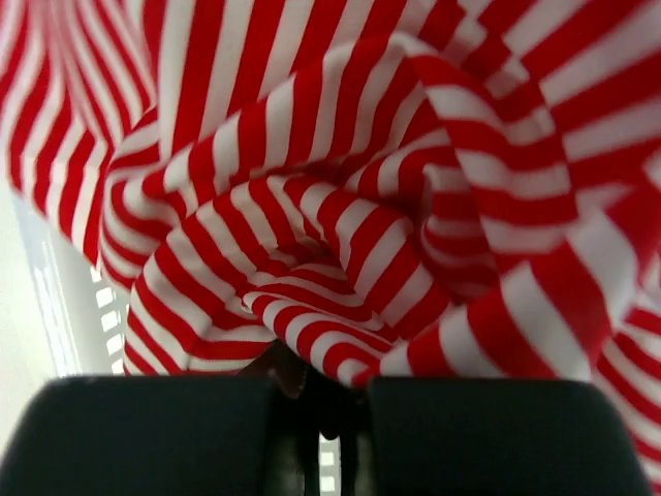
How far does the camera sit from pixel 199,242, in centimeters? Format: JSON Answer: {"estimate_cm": 11.7}
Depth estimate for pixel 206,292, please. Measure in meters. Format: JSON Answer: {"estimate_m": 0.120}
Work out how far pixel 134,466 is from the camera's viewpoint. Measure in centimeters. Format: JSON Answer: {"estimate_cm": 3.0}
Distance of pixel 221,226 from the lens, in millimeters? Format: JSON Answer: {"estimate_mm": 116}
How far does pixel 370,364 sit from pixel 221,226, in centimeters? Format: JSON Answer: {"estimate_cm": 6.0}
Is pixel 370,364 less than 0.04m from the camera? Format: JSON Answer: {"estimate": false}
